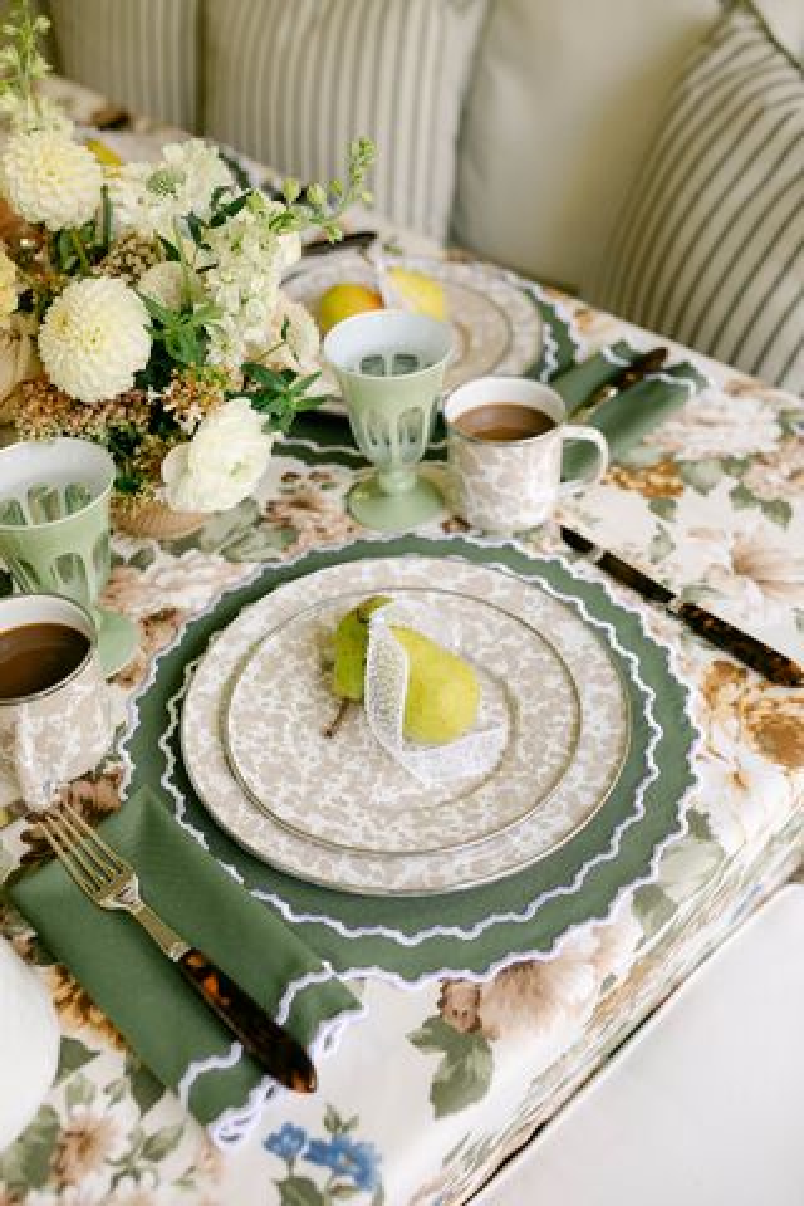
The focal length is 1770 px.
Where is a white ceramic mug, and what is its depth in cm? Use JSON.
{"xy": [513, 463], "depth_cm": 120.7}
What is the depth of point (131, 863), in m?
1.02
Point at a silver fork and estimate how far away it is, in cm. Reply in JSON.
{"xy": [189, 958], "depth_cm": 96.0}
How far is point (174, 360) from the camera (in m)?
1.13
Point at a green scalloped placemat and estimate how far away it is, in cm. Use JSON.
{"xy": [488, 905], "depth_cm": 98.6}
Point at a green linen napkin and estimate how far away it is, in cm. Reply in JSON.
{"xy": [624, 405], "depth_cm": 136.5}
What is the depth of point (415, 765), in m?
1.06
